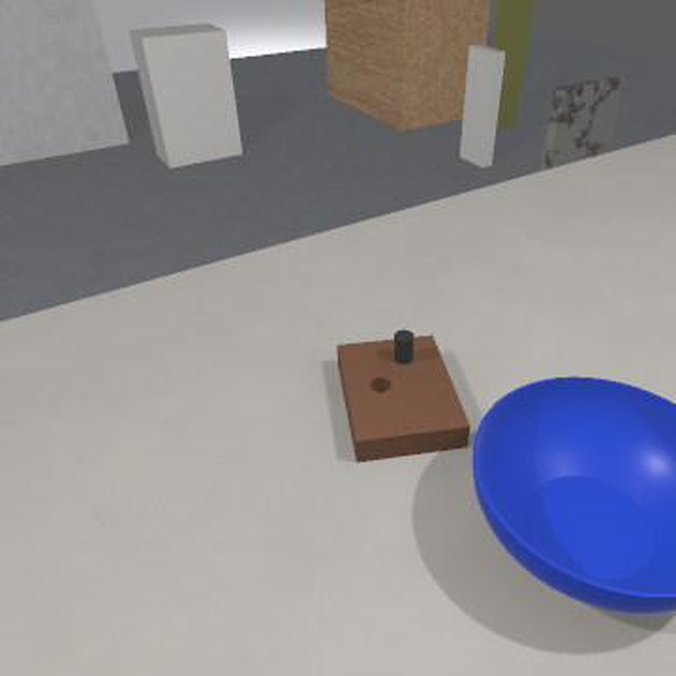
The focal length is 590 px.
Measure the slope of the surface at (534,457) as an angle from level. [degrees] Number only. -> 37
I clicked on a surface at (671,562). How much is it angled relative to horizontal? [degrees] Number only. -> 33
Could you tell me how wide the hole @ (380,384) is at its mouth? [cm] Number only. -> 0.9
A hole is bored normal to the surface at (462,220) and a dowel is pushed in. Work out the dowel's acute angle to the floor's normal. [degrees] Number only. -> 0
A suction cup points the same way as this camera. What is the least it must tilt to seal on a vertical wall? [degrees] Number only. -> 37
